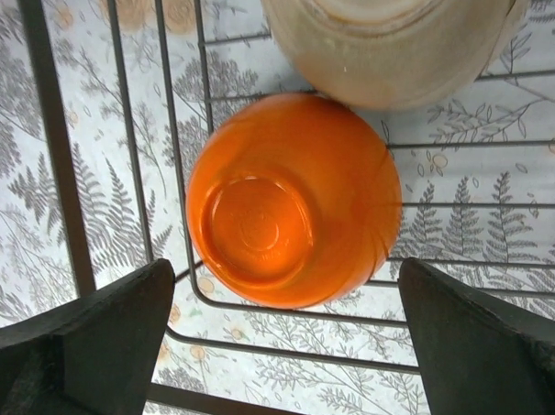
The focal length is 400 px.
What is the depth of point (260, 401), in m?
0.303
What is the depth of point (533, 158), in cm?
20.1
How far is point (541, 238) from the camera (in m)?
0.210
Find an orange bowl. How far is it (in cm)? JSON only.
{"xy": [290, 199], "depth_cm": 16.3}
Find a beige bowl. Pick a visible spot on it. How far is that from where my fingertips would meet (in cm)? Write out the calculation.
Where the fingertips would meet: at (285, 265), depth ≈ 14.9 cm
Beige bowl: at (391, 38), depth ≈ 13.3 cm
Forward = object depth - fingertip depth = 13.3 - 14.9 = -1.6 cm
Right of the fingertips ≈ 3.5 cm
Down from the fingertips ≈ -7.8 cm
Distance = √(forward² + right² + down²) = √((-1.6)² + 3.5² + (-7.8)²) = 8.7 cm
